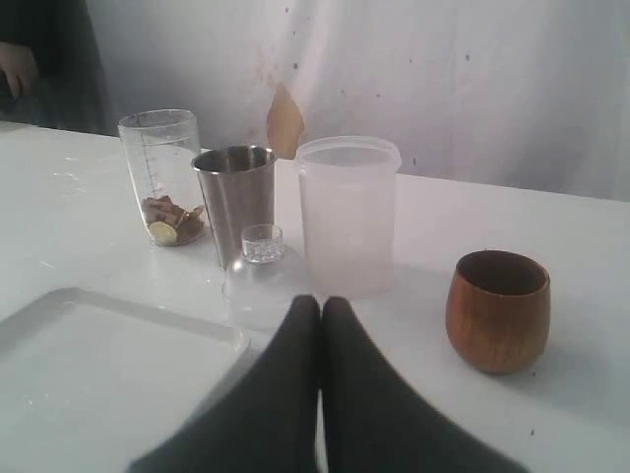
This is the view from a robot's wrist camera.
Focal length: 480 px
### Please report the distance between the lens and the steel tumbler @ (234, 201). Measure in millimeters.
~480mm

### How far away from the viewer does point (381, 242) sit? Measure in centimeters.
~47cm

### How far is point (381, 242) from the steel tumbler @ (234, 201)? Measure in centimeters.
~15cm

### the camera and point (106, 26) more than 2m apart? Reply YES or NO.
NO

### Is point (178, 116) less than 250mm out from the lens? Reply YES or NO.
NO

